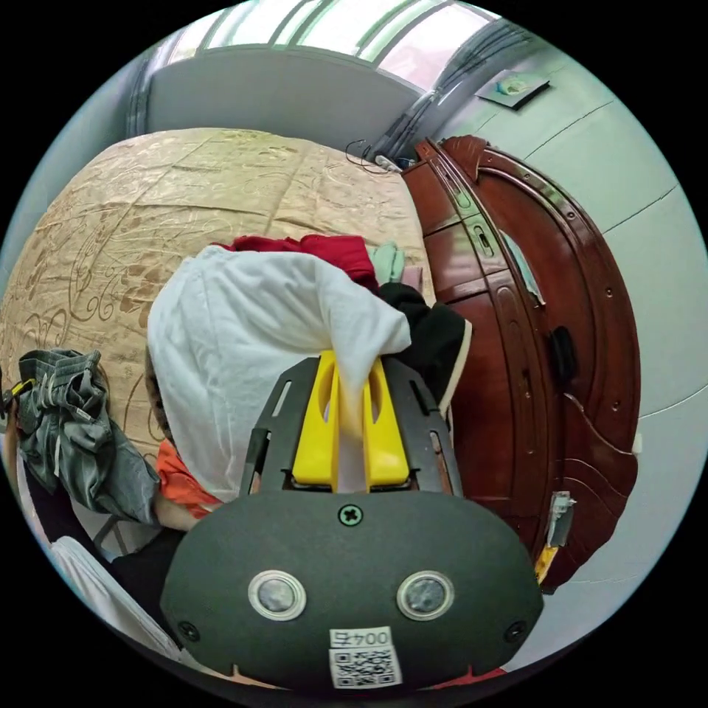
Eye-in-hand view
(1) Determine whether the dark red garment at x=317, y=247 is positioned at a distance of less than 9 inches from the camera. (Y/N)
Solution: N.
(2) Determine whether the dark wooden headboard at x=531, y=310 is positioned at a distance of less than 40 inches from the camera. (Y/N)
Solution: Y.
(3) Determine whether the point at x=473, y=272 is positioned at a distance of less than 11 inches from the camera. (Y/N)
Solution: N.
